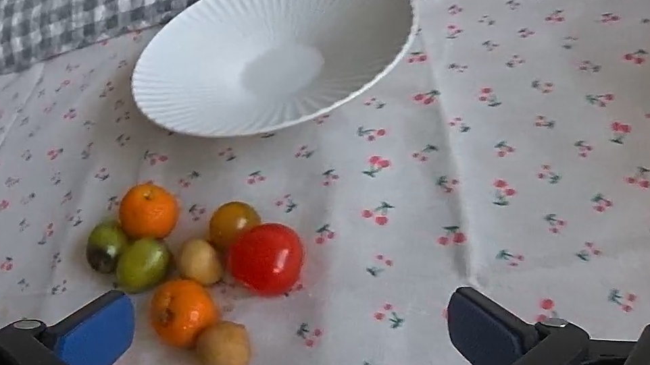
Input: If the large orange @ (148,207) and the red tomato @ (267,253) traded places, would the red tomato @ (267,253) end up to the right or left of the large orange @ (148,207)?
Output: left
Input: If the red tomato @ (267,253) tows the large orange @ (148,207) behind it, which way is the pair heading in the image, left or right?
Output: right
